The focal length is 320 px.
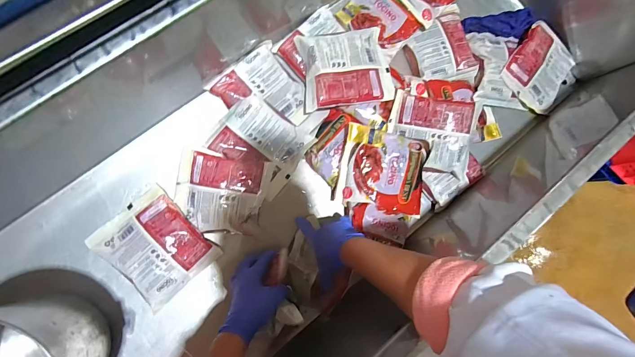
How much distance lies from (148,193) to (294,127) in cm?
28.3

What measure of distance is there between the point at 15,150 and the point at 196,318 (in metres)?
0.401

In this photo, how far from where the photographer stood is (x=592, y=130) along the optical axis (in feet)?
2.133

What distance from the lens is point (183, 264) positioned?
55.1cm

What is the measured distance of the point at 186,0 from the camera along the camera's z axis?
375mm

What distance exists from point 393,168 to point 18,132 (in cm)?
61.1

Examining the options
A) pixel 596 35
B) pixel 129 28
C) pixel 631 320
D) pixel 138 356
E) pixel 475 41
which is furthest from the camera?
pixel 631 320

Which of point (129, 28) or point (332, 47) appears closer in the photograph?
point (129, 28)

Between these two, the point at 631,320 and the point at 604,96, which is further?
the point at 631,320

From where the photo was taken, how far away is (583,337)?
214 mm

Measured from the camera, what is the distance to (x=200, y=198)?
1.869 feet

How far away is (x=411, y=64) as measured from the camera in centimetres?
66.4

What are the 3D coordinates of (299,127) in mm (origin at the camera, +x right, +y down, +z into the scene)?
(-34, -95, 602)

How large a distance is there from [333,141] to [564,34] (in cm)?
56.8

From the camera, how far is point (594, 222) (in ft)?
4.140

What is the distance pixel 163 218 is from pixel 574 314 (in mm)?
554

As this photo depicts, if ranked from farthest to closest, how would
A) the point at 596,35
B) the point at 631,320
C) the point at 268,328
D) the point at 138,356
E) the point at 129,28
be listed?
the point at 631,320, the point at 596,35, the point at 138,356, the point at 268,328, the point at 129,28

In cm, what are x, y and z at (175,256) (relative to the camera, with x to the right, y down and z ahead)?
(-24.2, 13.3, 54.8)

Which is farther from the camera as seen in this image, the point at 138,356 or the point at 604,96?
the point at 604,96

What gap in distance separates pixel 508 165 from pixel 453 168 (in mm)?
165

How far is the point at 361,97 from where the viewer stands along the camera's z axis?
596 mm

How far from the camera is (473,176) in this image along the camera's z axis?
62.7 cm

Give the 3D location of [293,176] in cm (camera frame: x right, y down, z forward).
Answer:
(-4.5, -0.3, 62.0)
